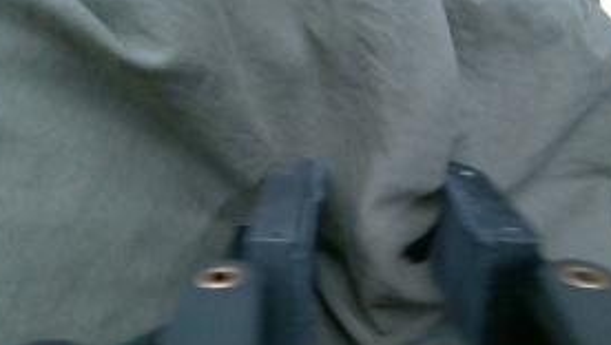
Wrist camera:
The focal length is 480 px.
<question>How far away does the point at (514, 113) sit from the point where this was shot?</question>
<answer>Depth: 10.0 cm.</answer>
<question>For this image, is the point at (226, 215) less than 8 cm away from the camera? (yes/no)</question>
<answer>no</answer>
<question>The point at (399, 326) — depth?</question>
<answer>Looks like 9.5 cm.</answer>
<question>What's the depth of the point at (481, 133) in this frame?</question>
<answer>That's 10.0 cm.</answer>
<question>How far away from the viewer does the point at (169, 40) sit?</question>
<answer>9.8 cm, roughly.</answer>
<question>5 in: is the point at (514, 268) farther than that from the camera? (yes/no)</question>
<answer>no</answer>
